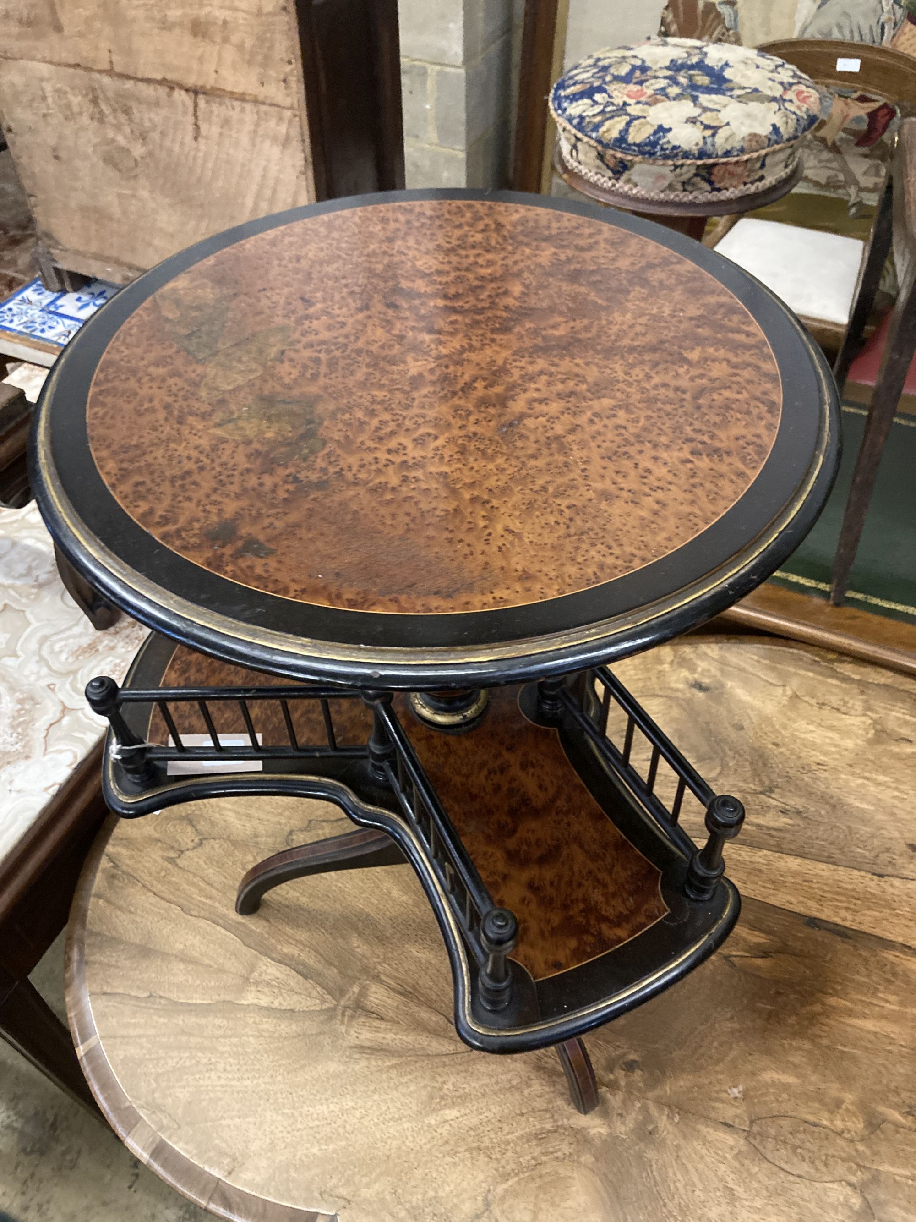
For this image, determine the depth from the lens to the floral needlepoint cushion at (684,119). Close to 151.3 cm.
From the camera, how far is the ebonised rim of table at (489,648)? Close to 85.0 cm.
